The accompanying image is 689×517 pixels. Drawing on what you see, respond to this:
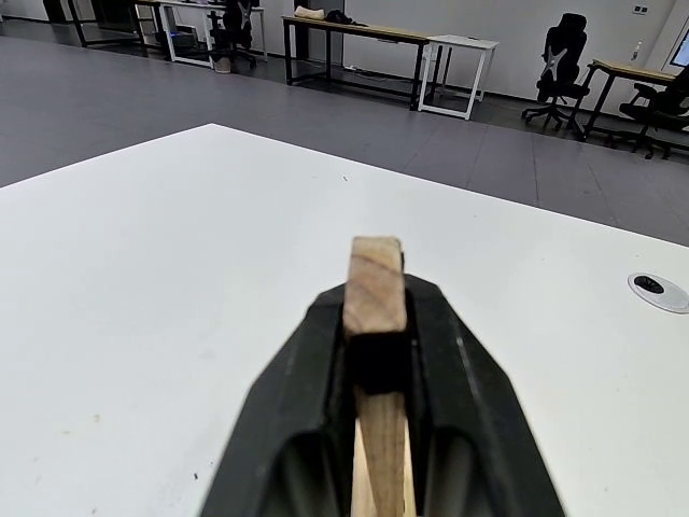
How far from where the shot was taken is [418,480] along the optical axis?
0.062 metres

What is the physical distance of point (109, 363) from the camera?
21.3 cm

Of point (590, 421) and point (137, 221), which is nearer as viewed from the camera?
point (590, 421)

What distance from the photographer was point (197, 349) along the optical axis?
229 millimetres

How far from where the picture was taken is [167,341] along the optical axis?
230mm

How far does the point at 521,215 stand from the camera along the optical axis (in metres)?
0.444

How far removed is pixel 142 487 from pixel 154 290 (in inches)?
6.01

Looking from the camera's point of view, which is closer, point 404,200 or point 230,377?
point 230,377

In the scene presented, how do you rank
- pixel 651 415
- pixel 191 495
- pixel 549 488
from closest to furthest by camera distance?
pixel 549 488, pixel 191 495, pixel 651 415

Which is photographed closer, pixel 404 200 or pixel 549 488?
pixel 549 488

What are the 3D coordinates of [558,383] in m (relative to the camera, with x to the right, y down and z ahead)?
(0.141, 0.079, 0.239)

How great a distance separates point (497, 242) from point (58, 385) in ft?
1.328

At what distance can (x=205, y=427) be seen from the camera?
189mm

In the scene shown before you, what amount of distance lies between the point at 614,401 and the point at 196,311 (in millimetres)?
315

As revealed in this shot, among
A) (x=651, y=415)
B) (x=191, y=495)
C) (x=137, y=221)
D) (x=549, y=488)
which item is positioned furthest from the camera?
(x=137, y=221)

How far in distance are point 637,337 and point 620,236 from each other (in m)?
0.201

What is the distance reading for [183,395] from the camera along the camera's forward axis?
0.662 ft

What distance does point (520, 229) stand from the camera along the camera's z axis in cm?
41.4

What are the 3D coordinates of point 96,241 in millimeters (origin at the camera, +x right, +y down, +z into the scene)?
(-251, -31, 306)

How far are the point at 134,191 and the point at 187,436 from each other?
326mm

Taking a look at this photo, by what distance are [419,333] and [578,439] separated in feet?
0.685

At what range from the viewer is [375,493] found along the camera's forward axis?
9.4cm

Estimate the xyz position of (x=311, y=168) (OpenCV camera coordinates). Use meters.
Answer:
(-0.079, -0.161, 0.491)
